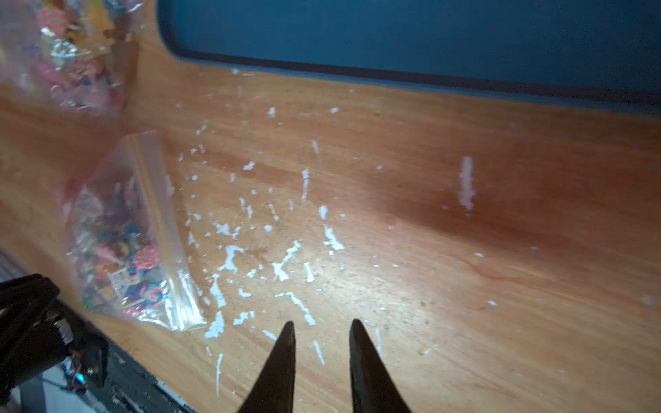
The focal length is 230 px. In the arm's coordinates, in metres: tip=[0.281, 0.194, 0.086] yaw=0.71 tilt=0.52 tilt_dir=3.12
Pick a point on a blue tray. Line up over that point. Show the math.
Blue tray: at (575, 52)
Going straight down, the gripper lands at: (365, 266)
Error right in the picture ≈ 0.096 m
Error up in the picture ≈ 0.115 m
Picture right, in the arm's axes = (cos(yaw), sin(yaw)) = (cos(0.71), sin(0.71)) = (0.758, 0.652)
Picture up, in the arm's axes = (-sin(yaw), cos(yaw)) = (-0.652, 0.758)
Move = error right * picture right + error up * picture up = 0.096 * (0.758, 0.652) + 0.115 * (-0.652, 0.758) = (-0.002, 0.150) m
Target = tip + move = (0.281, 0.194) + (-0.002, 0.150) = (0.279, 0.344) m
Distance to move = sqrt((-0.002)^2 + 0.150^2) = 0.150 m
Lined up before moving (within 0.02 m)? 0.150 >= 0.02, so no
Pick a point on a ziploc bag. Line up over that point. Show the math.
Ziploc bag: at (134, 281)
Going straight down, the gripper lands at: (365, 266)
Error right in the picture ≈ -0.240 m
Error up in the picture ≈ -0.048 m
Picture right, in the arm's axes = (cos(yaw), sin(yaw)) = (cos(0.71), sin(0.71)) = (0.758, 0.652)
Picture up, in the arm's axes = (-sin(yaw), cos(yaw)) = (-0.652, 0.758)
Move = error right * picture right + error up * picture up = -0.240 * (0.758, 0.652) + (-0.048) * (-0.652, 0.758) = (-0.151, -0.193) m
Target = tip + move = (0.281, 0.194) + (-0.151, -0.193) = (0.130, 0.001) m
Distance to move = sqrt((-0.151)^2 + (-0.193)^2) = 0.245 m
Lined up before moving (within 0.02 m)? 0.245 >= 0.02, so no
